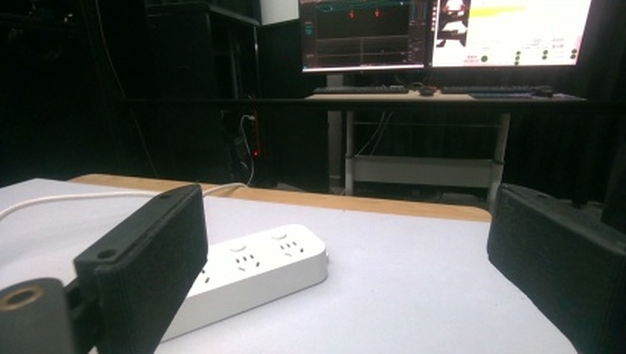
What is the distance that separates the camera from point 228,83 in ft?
6.414

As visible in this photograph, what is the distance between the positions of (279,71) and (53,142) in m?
1.334

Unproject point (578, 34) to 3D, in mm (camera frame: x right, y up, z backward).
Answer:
(1145, 614, -1376)

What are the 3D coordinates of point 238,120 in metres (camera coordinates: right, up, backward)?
(-0.518, 0.396, -2.245)

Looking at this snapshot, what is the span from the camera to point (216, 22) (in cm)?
170.7

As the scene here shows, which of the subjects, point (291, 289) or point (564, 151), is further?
point (564, 151)

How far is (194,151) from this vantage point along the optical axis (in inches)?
71.75

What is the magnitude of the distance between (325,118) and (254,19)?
876 millimetres

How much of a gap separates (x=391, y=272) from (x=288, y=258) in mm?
105

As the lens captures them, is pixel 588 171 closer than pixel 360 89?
No

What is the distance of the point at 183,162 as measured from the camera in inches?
72.80

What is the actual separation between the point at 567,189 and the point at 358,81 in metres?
1.550

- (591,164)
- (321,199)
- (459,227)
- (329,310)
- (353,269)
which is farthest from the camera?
(591,164)

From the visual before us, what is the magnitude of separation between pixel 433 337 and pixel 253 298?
14.3 centimetres

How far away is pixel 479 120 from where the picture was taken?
81.27 inches

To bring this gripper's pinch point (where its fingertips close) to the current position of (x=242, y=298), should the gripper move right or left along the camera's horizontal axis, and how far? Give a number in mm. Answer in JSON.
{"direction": "left", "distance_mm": 66}

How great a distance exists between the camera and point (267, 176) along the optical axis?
96.45 inches

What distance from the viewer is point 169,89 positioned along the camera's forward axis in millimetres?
1732

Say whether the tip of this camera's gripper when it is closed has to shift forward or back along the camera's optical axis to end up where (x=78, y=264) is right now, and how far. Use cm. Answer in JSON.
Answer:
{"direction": "back", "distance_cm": 5.6}

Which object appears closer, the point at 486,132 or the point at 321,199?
the point at 321,199

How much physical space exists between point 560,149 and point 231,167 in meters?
2.095

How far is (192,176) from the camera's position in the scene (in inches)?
73.75

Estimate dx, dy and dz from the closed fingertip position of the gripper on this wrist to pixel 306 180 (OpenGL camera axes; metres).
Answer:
(-0.053, -0.022, -2.217)

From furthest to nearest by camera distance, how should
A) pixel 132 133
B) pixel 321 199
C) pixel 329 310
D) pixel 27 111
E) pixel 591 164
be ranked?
pixel 591 164
pixel 132 133
pixel 27 111
pixel 321 199
pixel 329 310

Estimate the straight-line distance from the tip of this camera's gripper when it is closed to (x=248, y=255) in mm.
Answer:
199

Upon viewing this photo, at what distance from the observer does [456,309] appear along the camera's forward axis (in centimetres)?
26.3

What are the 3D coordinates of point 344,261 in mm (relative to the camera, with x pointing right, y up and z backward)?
(33, -89, -334)
